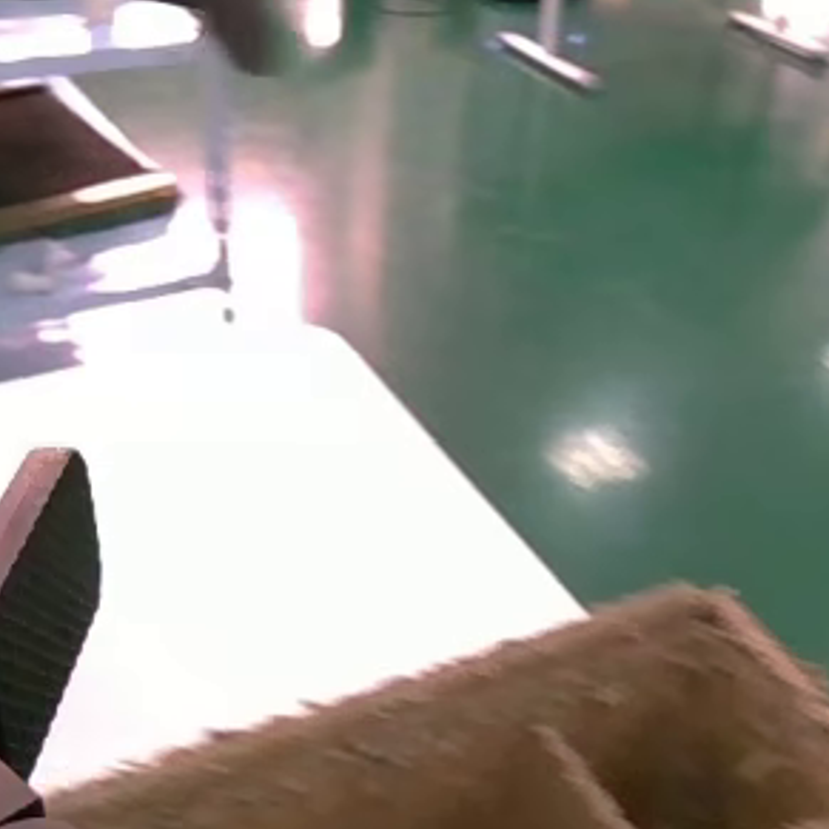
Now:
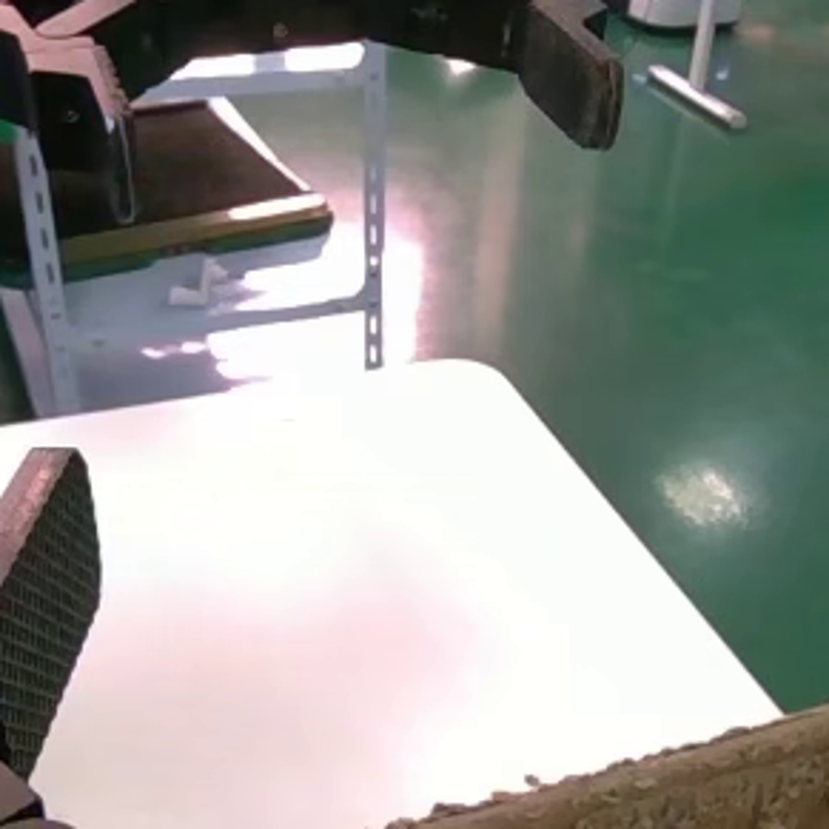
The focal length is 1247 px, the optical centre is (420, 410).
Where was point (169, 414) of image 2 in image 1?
[3, 396]
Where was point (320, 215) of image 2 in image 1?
[169, 193]
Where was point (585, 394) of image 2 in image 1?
[451, 360]
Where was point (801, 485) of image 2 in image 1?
[677, 443]
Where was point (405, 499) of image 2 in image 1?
[245, 464]
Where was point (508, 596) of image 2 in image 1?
[348, 551]
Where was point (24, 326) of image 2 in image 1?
out of view
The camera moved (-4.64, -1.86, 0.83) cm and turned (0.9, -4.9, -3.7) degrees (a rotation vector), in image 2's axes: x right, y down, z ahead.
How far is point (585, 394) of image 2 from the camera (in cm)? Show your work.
Match in image 1: (451, 360)
Lens distortion: small
Corrected for the turn = (451, 360) rotated by (-0.9, 4.9, 3.7) degrees = (561, 385)
Shift in x = 561 − 585 = -24 px
Pixels from centre = 561 − 420 = 141 px
Depth = (focal length × move right − pixels from centre × move ahead) / shift = (1247 × (-4.64) − 141 × 0.83) / (-24) = (-5786.08 − 117.03) / (-24) = -5903.11 / (-24) = 246.0 cm
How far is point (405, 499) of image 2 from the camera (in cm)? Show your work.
Match in image 1: (245, 464)
Lens distortion: small
Corrected for the turn = (245, 464) rotated by (-0.9, 4.9, 3.7) degrees = (349, 475)
Shift in x = 349 − 405 = -56 px
Pixels from centre = 349 − 420 = -71 px
Depth = (focal length × move right − pixels from centre × move ahead) / shift = (1247 × (-4.64) − (-71) × 0.83) / (-56) = (-5786.08 − (-58.93)) / (-56) = -5727.15 / (-56) = 102.3 cm
